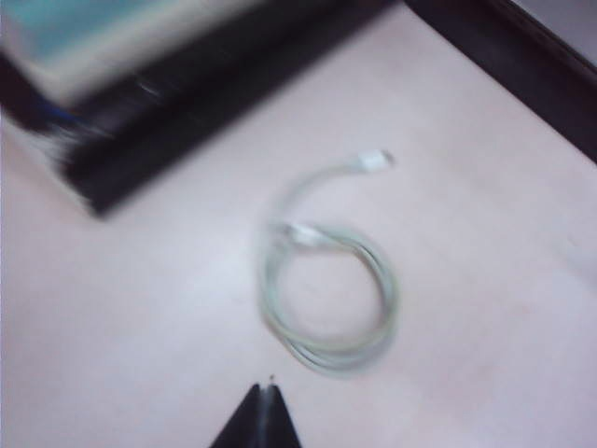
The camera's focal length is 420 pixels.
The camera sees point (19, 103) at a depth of 187 millimetres.
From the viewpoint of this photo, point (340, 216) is 258 millimetres away.
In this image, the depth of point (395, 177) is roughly 278 millimetres.
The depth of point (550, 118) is 326 millimetres.
